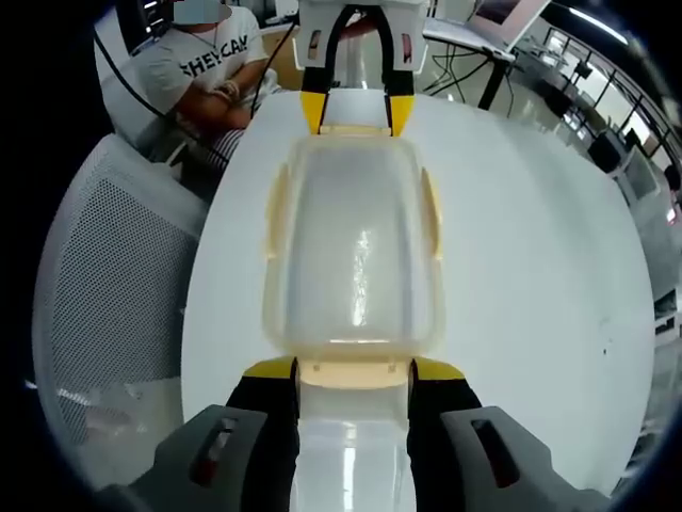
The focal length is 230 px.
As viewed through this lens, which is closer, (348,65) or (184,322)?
(184,322)

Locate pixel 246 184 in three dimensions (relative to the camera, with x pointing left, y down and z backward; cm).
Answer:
(12.7, -9.3, -24.8)

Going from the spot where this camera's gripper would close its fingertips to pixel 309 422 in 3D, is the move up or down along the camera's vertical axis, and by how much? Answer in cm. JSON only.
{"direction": "down", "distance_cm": 8.6}

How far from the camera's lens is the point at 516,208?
0.24 metres

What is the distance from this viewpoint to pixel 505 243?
221mm

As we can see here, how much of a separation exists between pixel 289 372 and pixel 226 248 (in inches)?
6.95

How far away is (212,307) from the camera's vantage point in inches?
7.58

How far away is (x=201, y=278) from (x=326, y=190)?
160mm

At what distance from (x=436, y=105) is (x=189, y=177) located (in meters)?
0.74

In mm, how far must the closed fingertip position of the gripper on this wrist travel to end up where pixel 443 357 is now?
95

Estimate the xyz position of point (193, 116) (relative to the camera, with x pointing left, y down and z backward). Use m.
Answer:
(0.435, -0.398, -0.422)

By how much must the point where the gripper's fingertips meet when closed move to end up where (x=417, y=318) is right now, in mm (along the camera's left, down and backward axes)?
(-48, -4, -59)

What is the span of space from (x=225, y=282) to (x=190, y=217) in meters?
0.11

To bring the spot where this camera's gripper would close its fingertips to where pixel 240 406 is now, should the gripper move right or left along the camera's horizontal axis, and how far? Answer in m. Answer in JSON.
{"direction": "left", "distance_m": 0.049}

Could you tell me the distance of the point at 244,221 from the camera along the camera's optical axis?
0.748 feet

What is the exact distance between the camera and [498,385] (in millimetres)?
164

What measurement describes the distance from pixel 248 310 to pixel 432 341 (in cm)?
17.0

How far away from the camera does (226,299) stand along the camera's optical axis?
19.6 centimetres

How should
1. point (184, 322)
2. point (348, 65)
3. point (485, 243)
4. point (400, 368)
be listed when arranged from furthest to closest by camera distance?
point (348, 65), point (485, 243), point (184, 322), point (400, 368)

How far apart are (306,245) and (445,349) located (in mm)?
159

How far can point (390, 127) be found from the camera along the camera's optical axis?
16.9 cm

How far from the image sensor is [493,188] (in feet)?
0.83

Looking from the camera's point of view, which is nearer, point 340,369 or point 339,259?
point 340,369

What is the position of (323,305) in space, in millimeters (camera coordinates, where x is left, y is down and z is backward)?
(22, 39, -187)

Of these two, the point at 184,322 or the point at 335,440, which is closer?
the point at 335,440

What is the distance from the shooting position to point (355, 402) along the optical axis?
0.16 m

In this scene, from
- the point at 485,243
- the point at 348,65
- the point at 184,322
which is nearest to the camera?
the point at 184,322
